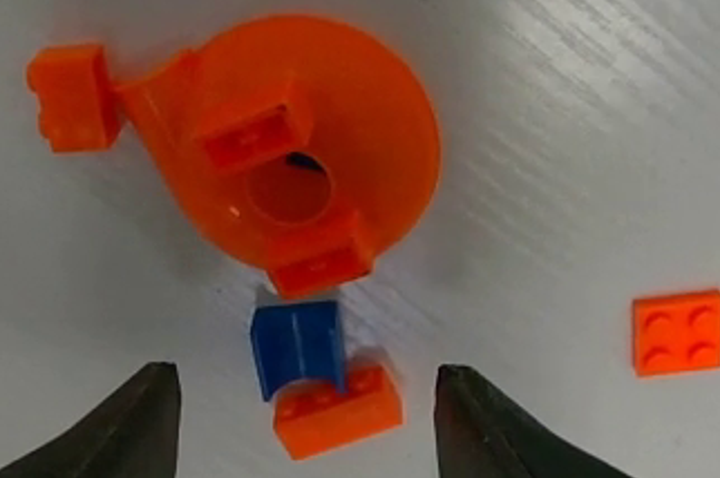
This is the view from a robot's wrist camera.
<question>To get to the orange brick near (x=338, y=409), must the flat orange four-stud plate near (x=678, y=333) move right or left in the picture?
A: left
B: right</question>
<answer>A: left</answer>
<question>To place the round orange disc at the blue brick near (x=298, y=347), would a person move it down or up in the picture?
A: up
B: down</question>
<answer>B: down</answer>
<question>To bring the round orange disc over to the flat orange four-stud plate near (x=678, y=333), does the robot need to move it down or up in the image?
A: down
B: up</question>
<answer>A: down</answer>
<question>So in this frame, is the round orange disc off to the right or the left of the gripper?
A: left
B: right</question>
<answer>B: right</answer>
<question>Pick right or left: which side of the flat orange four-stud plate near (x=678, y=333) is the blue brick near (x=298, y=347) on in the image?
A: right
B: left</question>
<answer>B: left</answer>
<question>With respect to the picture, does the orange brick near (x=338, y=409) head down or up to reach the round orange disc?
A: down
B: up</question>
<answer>B: up</answer>
